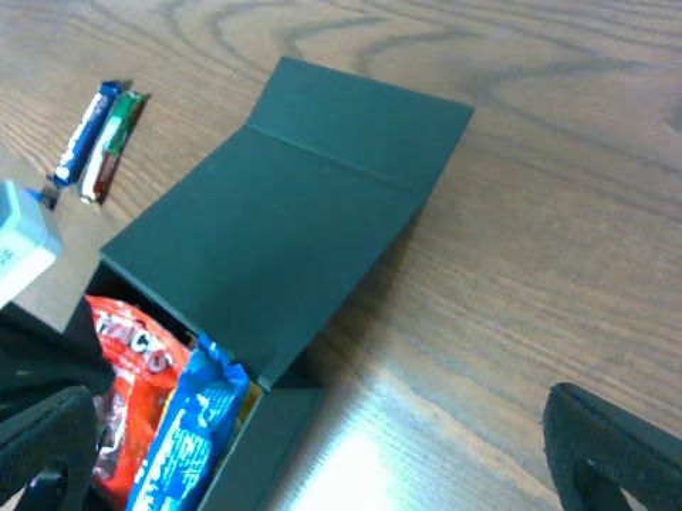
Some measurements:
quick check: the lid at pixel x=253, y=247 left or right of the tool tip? left
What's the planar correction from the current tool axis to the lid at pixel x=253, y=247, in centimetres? left by 4.8 cm, then down by 7.2 cm
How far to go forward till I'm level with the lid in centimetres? 25.1 cm
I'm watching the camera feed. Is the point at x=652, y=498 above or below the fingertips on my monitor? below
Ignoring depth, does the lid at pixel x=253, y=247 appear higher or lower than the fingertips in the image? higher
